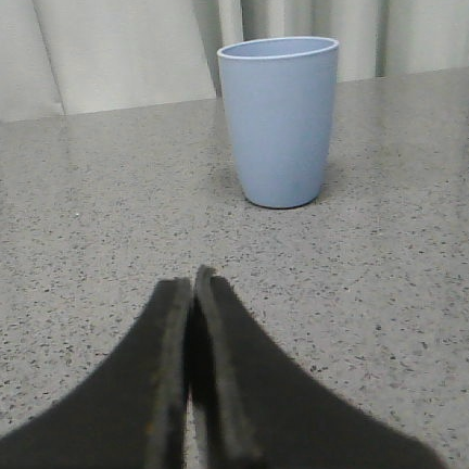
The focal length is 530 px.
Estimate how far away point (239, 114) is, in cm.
34.1
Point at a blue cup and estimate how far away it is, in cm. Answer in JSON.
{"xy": [278, 123], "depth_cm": 33.0}
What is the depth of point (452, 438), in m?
0.186
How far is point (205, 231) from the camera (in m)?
0.345
